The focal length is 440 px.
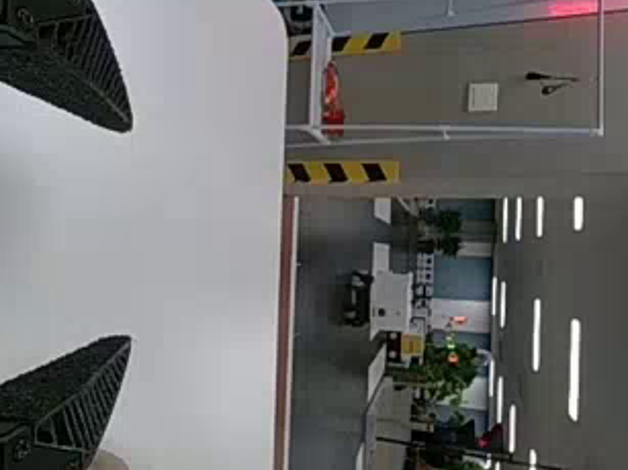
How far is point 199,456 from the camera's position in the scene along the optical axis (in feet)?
1.42

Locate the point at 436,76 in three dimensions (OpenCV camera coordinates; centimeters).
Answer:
(56.8, -73.7, 206.1)

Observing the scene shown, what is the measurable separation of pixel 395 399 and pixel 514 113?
26.041 feet

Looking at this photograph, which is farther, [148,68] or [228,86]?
[228,86]

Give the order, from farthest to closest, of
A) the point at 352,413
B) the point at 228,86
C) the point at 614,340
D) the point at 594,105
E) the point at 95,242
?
the point at 352,413, the point at 614,340, the point at 594,105, the point at 228,86, the point at 95,242

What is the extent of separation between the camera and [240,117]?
19.32 inches

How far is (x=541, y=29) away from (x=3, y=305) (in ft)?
7.47

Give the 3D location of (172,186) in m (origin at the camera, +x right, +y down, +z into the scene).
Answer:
(-0.121, -0.041, 0.378)

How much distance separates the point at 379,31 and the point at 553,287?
632.9cm

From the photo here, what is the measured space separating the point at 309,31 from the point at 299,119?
460mm

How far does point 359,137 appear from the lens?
2.10 metres

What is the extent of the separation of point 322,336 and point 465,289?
8621 millimetres

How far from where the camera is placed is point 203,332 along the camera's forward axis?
1.429ft

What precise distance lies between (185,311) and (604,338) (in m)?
5.60

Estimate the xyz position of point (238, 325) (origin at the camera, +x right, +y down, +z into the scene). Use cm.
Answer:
(-8.6, 10.3, 50.3)

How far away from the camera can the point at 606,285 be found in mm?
4842

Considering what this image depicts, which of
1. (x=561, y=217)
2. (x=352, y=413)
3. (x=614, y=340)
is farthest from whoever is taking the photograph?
(x=561, y=217)

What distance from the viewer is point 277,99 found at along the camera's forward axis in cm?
59.6

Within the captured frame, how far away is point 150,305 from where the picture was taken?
355 mm

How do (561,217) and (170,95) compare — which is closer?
(170,95)

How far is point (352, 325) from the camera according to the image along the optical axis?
5.24 metres

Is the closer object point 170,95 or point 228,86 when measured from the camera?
point 170,95

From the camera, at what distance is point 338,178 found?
217.3 centimetres
